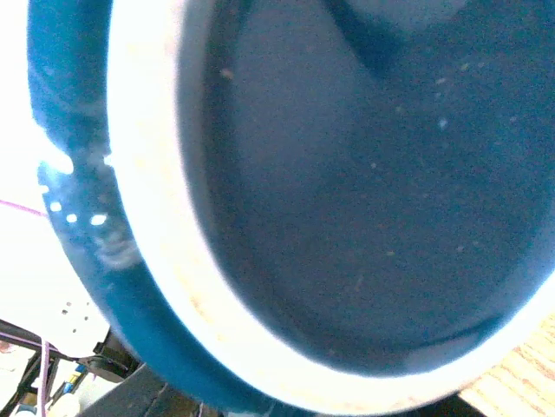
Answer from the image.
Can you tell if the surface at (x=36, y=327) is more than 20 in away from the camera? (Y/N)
N

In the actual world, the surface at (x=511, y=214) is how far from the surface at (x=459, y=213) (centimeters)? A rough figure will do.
1

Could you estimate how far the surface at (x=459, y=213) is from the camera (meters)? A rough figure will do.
0.06

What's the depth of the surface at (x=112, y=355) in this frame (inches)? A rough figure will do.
17

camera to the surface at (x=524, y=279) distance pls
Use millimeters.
60

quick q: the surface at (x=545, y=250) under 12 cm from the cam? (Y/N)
Y

